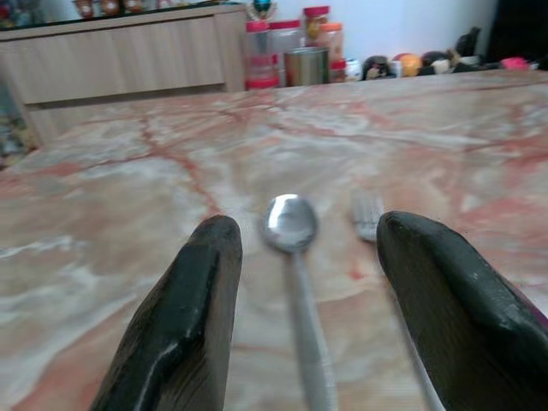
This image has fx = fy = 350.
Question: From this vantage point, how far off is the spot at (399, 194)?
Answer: 0.298 meters

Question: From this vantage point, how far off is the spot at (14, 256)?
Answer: 0.277 meters

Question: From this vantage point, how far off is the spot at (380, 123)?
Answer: 0.466 meters

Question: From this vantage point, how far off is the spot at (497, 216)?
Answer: 0.259 meters

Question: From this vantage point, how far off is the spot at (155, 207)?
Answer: 0.321 meters

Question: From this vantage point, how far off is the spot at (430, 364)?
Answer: 0.074 meters

